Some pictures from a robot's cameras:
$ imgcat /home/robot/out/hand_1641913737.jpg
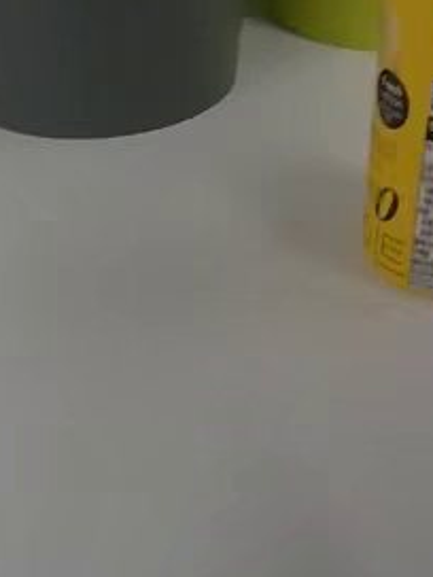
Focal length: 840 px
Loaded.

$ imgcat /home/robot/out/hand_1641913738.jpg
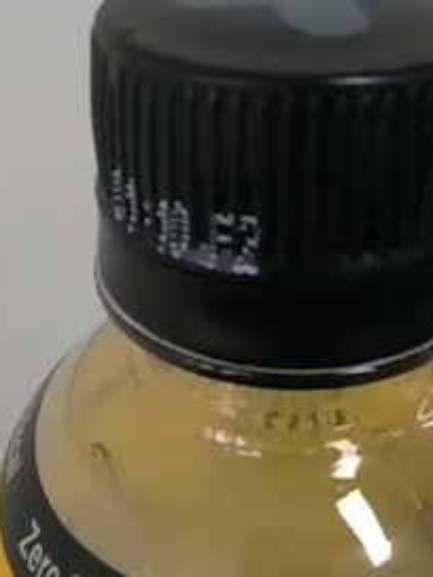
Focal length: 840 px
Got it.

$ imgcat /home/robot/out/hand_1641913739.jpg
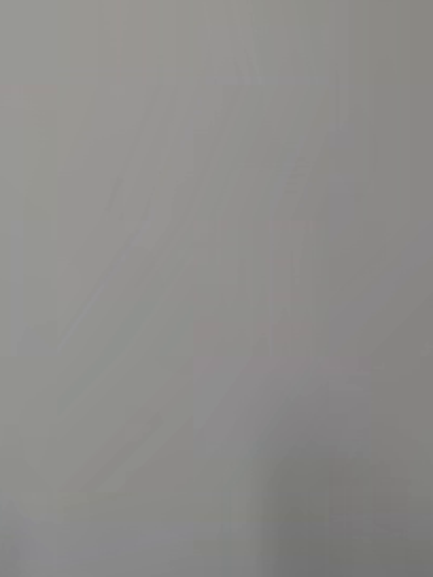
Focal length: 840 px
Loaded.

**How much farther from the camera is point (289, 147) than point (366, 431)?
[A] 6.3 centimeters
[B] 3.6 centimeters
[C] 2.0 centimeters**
A

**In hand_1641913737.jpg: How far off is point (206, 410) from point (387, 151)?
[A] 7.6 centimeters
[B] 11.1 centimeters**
B

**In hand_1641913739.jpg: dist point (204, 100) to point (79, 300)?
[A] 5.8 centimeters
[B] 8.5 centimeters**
B

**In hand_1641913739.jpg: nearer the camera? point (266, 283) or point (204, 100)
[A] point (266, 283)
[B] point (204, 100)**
A

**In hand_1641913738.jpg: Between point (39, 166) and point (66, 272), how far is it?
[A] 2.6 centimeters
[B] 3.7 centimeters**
B

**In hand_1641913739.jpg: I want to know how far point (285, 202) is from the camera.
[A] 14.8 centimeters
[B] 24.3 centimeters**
B

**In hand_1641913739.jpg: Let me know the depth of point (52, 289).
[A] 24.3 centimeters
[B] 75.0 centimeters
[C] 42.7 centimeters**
A

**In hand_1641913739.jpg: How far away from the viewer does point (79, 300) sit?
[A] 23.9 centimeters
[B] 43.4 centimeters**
A

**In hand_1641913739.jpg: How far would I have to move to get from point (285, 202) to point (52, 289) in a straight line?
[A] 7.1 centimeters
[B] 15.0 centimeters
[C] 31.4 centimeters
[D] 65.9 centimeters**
A

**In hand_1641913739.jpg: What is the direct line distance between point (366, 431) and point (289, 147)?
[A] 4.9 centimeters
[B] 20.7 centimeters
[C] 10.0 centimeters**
C

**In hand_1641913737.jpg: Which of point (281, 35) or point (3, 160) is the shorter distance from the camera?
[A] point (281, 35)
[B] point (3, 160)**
B

